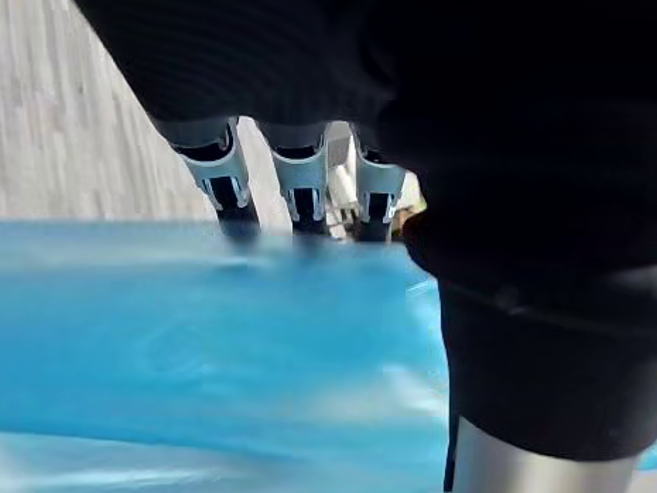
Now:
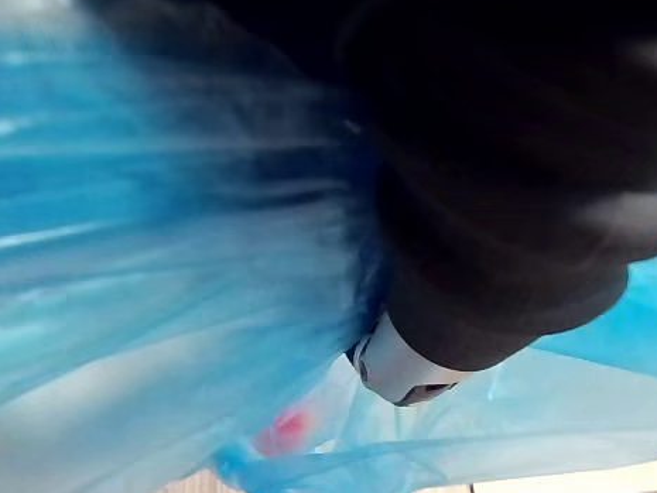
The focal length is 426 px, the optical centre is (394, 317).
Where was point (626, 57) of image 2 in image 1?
on the gripper
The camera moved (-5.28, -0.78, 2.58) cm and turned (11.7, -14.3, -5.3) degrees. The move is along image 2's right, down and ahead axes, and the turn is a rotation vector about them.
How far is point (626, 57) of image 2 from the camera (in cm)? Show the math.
Match in image 1: it moves with the camera, so can't triangulate
Depth ≈ 5.2 cm
